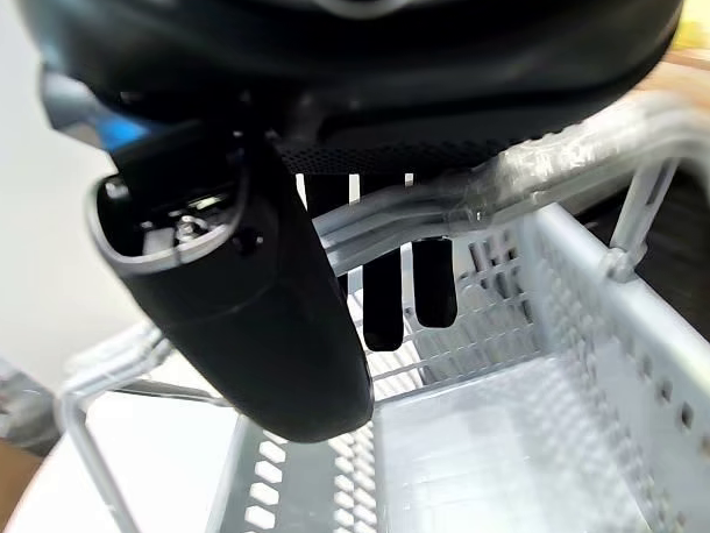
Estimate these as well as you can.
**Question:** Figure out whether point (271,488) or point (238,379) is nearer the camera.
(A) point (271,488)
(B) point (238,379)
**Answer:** (B)

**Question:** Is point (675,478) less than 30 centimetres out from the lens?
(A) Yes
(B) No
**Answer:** (A)

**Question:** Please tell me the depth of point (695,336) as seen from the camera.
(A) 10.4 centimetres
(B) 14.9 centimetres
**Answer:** (B)

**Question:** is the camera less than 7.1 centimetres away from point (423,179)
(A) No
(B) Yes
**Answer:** (A)

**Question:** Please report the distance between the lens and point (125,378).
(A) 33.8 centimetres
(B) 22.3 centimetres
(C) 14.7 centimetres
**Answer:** (C)

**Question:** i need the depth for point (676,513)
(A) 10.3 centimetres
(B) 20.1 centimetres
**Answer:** (B)

